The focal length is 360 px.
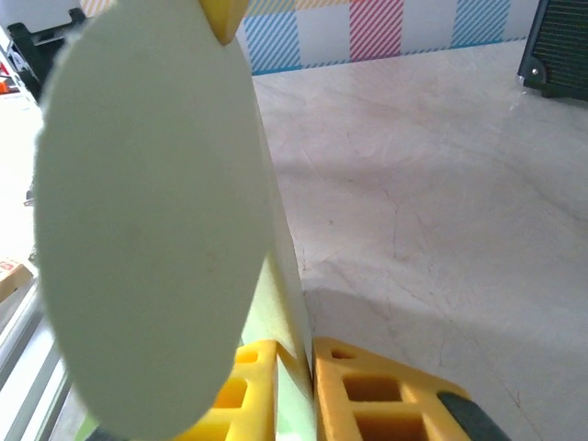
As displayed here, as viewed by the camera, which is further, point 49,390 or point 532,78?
point 532,78

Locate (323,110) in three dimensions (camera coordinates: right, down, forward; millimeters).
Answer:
(44, -143, 463)

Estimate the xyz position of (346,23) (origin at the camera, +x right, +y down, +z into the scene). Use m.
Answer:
(0.095, -0.329, 0.595)

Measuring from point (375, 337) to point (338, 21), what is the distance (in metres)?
0.548

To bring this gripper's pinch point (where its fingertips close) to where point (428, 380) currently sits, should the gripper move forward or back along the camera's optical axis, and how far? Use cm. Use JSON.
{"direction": "back", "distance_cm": 2.6}

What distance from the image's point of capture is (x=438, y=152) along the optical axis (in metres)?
0.360

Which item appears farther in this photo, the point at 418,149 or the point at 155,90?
the point at 418,149

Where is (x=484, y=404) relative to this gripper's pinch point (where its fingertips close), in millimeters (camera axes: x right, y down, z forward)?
(100, 60, 92)

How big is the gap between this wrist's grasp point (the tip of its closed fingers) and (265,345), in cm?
1.2

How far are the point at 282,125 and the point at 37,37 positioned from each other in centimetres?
25.2

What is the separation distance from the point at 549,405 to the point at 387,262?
0.121m

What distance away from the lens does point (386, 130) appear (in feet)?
1.333

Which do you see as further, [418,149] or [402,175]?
[418,149]

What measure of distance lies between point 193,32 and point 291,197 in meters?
0.254

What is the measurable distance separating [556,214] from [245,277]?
29.6 centimetres

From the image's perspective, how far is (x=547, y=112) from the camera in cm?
39.1

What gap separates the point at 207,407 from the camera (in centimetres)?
5.9

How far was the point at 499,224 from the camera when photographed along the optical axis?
27.8 cm

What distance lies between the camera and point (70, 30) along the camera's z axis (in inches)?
11.63

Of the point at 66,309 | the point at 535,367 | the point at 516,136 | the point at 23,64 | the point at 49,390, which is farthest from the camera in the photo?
the point at 516,136

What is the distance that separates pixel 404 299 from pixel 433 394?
18.5 centimetres

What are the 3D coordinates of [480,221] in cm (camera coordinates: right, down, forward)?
(15.0, 0.0, 28.2)

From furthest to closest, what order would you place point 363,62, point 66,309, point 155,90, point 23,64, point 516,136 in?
point 363,62 > point 516,136 > point 23,64 > point 155,90 > point 66,309

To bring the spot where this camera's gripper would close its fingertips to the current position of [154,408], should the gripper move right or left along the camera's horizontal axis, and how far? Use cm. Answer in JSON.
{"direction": "left", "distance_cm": 2.0}

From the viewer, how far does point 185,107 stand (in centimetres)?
6.9

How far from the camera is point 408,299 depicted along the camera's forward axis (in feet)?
0.781

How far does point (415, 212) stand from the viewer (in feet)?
0.983
